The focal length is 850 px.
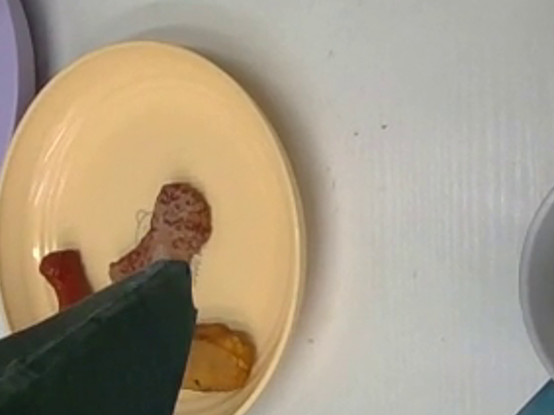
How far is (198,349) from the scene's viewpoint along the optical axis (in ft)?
1.365

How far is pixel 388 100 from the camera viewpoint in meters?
0.373

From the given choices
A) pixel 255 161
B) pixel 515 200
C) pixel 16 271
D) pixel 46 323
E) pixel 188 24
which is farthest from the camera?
pixel 16 271

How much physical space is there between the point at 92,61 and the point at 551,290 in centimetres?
28.7

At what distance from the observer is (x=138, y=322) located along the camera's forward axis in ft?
0.423

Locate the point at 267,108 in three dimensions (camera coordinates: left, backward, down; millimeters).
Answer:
(3, -414, -48)

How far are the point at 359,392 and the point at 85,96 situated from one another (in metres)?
0.208

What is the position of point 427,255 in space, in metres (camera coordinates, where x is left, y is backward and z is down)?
(-0.066, -0.364, 0.021)

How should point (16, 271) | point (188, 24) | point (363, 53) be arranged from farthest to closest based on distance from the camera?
point (16, 271), point (188, 24), point (363, 53)

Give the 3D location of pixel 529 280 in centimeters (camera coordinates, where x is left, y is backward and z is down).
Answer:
(-7.1, -23.0, 2.1)

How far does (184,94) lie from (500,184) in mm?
169

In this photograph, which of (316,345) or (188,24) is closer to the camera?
(316,345)

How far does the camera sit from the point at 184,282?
153mm

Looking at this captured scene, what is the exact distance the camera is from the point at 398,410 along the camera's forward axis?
14.78 inches

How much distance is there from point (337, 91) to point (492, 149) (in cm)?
8.2

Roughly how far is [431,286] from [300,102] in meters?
0.108

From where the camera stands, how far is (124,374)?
0.124 m

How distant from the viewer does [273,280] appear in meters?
0.408

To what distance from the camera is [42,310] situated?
19.23 inches

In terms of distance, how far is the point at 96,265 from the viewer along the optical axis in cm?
47.7

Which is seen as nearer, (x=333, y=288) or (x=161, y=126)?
(x=333, y=288)

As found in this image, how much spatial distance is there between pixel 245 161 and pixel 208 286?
66 mm

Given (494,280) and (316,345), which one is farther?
(316,345)
